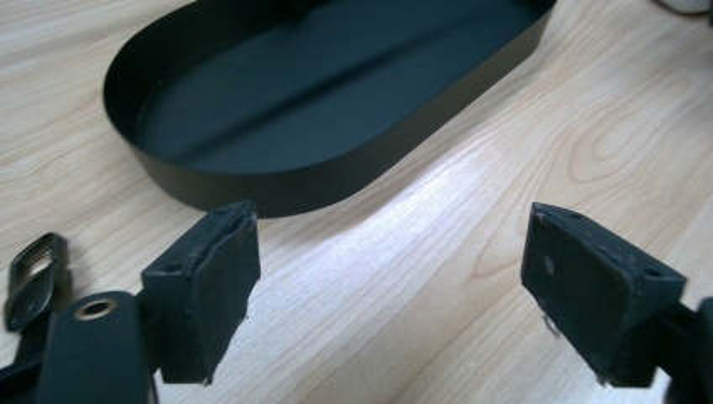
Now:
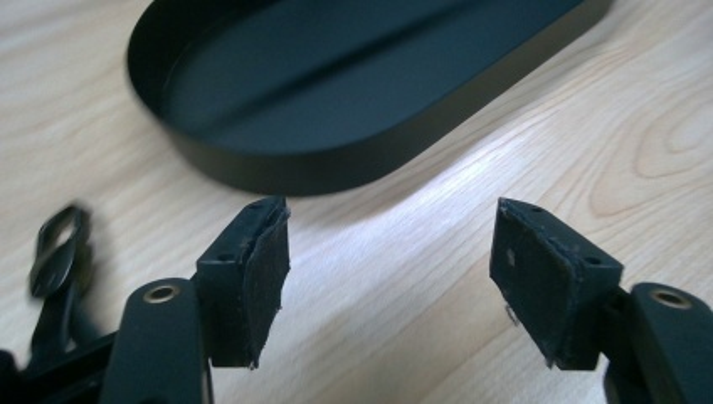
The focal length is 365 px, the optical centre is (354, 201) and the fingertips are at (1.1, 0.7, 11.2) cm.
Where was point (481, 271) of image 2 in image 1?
[447, 272]
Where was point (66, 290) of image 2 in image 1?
[48, 315]
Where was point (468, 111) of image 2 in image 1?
[427, 131]
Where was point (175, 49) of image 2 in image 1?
[148, 84]
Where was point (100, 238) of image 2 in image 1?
[78, 265]
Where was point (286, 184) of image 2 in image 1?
[263, 203]
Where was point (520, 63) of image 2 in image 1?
[466, 90]
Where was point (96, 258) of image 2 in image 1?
[76, 284]
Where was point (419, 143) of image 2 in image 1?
[386, 161]
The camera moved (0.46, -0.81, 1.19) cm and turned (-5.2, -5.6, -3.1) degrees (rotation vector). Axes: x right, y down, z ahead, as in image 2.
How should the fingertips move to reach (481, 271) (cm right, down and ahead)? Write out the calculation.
Match in image 1: (447, 272)
Lens distortion: small
Corrected for the turn = (447, 272) rotated by (5.2, 5.6, 3.1) degrees = (481, 246)
Parallax in y = 246 − 271 = -25 px
Pixels from centre = 246 − 201 = 45 px
Depth = (focal length × move down − pixels from centre × move ahead) / parallax = (365 × (-0.81) − 45 × 1.19) / (-25) = (-295.65 − 53.55) / (-25) = -349.2 / (-25) = 14.0 cm
Right of the camera = (x − centre x) × depth / focal length = (481 − 354) × 14.0 / 365 = 4.9 cm
Down from the camera = (y − centre y) × depth / focal length = (271 − 201) × 14.0 / 365 = 2.7 cm
Offset = (right, down, depth) − fingertips = (4.9, 2.7, 14.0) − (1.1, 0.7, 11.2) = (3.8, 2.0, 2.8) cm
Between the fingers? no
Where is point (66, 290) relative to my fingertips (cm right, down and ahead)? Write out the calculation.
Match in image 1: (48, 315)
Lens distortion: small
Corrected for the turn = (48, 315) rotated by (5.2, 5.6, 3.1) degrees = (106, 259)
Parallax in x = 106 − 66 = 40 px
Pixels from centre = 106 − 354 = -248 px
Depth = (focal length × move right − pixels from centre × move ahead) / parallax = (365 × 0.46 − (-248) × 1.19) / 40 = (167.9 − (-295.12)) / 40 = 463.02 / 40 = 11.6 cm
Right of the camera ≈ -9.3 cm
Down from the camera ≈ 2.9 cm
Offset = (right, down, depth) − fingertips = (-9.3, 2.9, 11.6) − (1.1, 0.7, 11.2) = (-10.4, 2.2, 0.4) cm
Between the fingers? no
